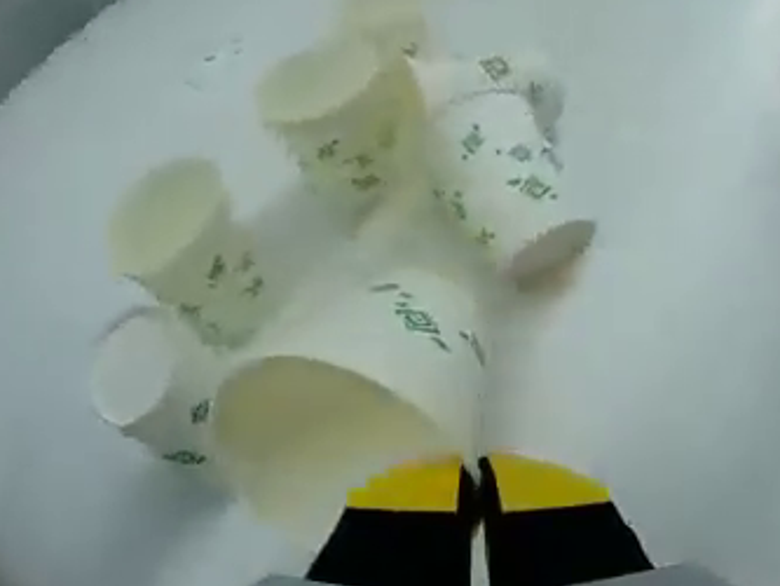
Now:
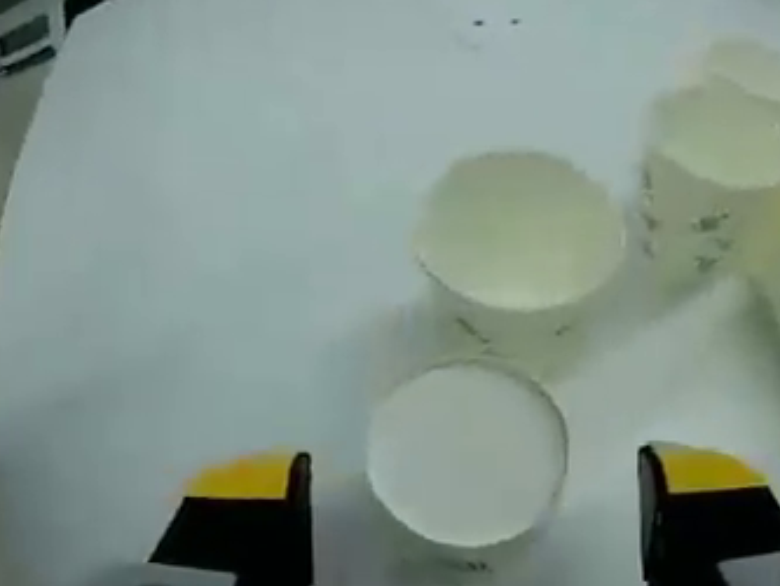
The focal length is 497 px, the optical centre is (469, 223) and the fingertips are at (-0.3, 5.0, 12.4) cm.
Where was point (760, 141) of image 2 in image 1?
[348, 67]
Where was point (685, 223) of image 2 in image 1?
[318, 159]
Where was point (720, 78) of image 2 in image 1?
[347, 24]
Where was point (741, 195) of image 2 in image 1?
[331, 119]
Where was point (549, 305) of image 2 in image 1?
[172, 255]
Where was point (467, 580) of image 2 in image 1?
[199, 475]
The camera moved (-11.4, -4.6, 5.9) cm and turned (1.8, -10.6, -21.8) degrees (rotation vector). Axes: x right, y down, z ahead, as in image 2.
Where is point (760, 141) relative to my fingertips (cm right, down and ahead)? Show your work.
Same point in image 1: (348, 67)
Lens distortion: too large to triangulate
Depth ≈ 19.7 cm
Right of the camera ≈ 13.3 cm
Down from the camera ≈ -3.8 cm
Offset = (right, down, depth) - fingertips = (13.3, -3.8, 19.7) - (-0.3, 5.0, 12.4) = (13.6, -8.8, 7.3) cm
Between the fingers? no
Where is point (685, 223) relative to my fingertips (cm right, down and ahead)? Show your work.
Same point in image 1: (318, 159)
Lens distortion: too large to triangulate
Depth ≈ 20.7 cm
Right of the camera ≈ 9.6 cm
Down from the camera ≈ 0.0 cm
Offset = (right, down, depth) - fingertips = (9.6, 0.0, 20.7) - (-0.3, 5.0, 12.4) = (9.9, -5.0, 8.3) cm
Between the fingers? no
